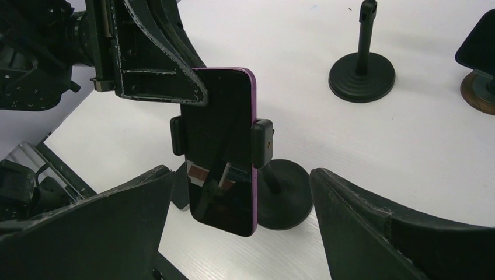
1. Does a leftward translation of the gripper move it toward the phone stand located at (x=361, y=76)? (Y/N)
N
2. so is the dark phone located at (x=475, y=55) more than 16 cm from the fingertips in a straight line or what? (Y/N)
Y
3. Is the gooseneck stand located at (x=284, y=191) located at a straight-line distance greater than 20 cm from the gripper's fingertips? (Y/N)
Y
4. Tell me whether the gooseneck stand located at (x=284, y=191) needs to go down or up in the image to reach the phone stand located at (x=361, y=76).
Up
